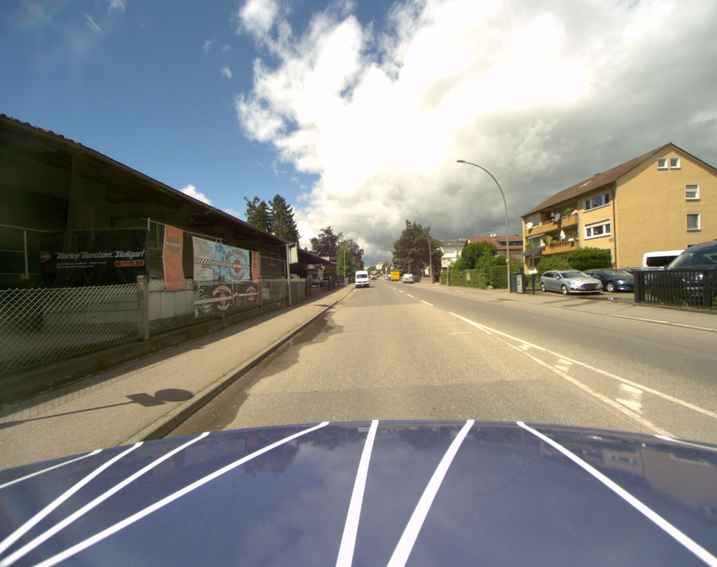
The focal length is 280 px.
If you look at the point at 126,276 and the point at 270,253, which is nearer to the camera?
the point at 126,276

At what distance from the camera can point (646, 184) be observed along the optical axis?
2340 centimetres

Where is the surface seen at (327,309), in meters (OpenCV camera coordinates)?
(-1.54, 1.35, 14.73)

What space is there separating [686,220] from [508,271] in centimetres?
1662

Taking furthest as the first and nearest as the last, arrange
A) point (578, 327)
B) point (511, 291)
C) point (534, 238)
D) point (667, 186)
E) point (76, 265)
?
1. point (534, 238)
2. point (667, 186)
3. point (511, 291)
4. point (578, 327)
5. point (76, 265)

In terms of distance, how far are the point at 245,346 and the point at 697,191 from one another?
38.2m

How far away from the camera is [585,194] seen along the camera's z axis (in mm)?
27054

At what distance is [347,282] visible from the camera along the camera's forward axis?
56.0 metres

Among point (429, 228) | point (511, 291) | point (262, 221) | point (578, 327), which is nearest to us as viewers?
point (578, 327)

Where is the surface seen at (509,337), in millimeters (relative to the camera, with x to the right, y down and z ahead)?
(3890, 1385, 7047)

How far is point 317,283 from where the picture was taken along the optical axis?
44.3 m

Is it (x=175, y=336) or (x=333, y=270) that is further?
(x=333, y=270)

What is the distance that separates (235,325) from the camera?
9.32 meters

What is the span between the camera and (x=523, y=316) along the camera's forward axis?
33.8ft

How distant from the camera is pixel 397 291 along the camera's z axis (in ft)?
90.0

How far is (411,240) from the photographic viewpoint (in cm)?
5683

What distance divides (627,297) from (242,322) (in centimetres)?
1873

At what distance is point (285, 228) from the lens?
6722cm

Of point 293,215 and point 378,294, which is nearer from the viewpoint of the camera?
point 378,294

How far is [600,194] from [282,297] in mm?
30306

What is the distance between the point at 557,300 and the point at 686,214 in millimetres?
21883

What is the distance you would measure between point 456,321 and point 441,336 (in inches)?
93.3

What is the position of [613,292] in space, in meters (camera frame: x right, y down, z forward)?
(15.23, 0.52, 15.88)
